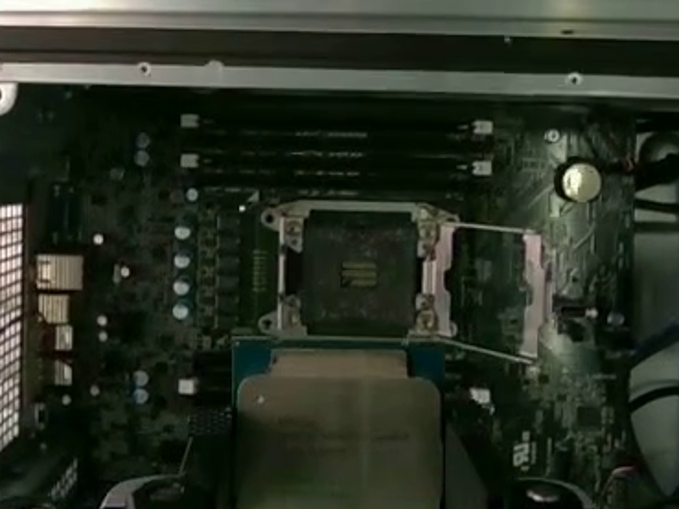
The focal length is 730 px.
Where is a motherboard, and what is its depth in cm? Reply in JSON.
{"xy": [221, 217], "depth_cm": 38.1}
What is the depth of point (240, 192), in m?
0.383
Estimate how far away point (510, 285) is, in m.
0.380
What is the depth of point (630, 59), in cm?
23.0
